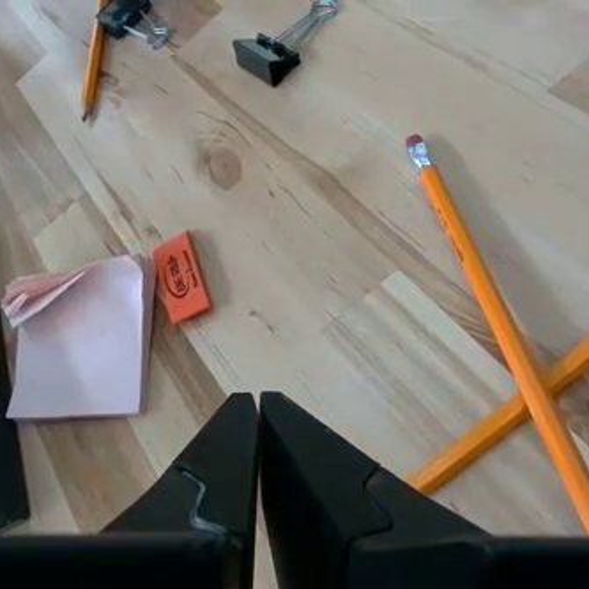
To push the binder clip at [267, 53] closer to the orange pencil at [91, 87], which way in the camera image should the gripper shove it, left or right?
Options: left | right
left
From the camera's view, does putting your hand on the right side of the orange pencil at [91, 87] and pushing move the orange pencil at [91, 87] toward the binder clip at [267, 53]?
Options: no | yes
no
